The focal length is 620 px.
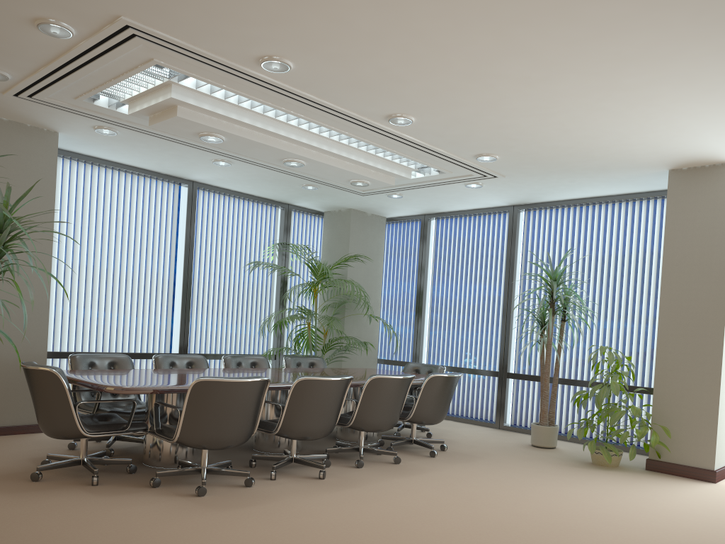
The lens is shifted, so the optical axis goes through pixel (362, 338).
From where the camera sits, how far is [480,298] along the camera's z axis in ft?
29.3

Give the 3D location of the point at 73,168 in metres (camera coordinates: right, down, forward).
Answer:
(-3.31, -1.95, 7.17)

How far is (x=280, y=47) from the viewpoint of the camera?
159 inches

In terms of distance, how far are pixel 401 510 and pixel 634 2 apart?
3.37 meters

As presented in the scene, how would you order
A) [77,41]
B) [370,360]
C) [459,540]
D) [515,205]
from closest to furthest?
[459,540] < [77,41] < [515,205] < [370,360]

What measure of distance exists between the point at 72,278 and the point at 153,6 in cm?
437

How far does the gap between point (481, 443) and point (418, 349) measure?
2461 mm

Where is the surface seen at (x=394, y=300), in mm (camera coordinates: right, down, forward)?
(519, -608, 10054)

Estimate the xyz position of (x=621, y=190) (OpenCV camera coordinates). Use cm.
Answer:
(302, -172, 728)

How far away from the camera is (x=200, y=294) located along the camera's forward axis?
8.46 m

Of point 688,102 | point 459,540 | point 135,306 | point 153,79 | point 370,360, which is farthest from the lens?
point 370,360

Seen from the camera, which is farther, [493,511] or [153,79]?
[153,79]

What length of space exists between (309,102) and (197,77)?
87 cm

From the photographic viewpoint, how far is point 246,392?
451 cm

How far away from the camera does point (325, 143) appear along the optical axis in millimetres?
5968

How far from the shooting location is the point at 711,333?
235 inches

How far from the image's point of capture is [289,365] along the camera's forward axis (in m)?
7.66

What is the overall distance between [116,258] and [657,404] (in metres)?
6.31

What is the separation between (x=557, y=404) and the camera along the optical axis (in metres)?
8.06

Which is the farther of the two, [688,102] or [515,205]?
[515,205]

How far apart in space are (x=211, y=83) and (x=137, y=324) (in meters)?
3.93

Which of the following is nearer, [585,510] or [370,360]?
[585,510]

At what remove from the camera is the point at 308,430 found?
507 cm
